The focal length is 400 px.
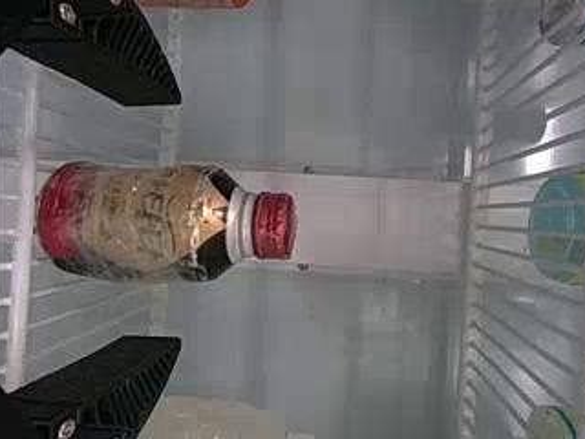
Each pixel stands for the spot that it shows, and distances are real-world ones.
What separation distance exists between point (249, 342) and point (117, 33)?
1.015 feet

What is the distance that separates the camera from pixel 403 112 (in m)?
0.364

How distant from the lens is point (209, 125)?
38.9 centimetres

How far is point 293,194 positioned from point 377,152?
89 mm

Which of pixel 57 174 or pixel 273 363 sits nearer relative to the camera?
pixel 57 174

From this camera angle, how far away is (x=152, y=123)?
370mm

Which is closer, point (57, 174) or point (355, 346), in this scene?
point (57, 174)

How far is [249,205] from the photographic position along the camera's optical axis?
0.209 metres

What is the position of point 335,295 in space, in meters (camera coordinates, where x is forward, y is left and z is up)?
(0.379, -0.042, -0.073)

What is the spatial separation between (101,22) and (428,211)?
0.950 feet

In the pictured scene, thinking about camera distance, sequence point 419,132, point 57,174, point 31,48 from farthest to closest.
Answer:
point 419,132, point 57,174, point 31,48

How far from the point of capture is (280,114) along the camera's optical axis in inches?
15.01

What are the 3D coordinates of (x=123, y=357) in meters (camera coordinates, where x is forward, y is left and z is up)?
(0.155, 0.063, -0.052)

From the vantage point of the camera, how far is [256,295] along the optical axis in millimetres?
389

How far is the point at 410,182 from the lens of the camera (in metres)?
0.353

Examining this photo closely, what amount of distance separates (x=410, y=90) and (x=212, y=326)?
0.966ft

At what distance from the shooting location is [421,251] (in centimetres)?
35.2

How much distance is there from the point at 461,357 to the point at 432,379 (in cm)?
4.7

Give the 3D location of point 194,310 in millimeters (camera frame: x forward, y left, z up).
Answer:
(396, 94, -88)

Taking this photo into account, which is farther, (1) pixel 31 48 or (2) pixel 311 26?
(2) pixel 311 26

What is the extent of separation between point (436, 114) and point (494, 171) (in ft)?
0.254

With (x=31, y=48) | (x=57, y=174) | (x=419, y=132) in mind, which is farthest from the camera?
(x=419, y=132)

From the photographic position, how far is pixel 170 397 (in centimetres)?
25.4
